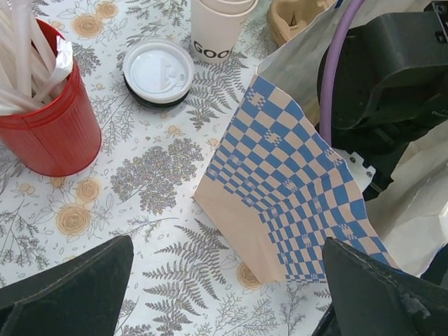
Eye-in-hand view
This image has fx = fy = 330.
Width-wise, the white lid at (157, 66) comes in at 9.5 cm.
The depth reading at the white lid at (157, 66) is 45.2 cm.
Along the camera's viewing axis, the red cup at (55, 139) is 33.0 cm out.
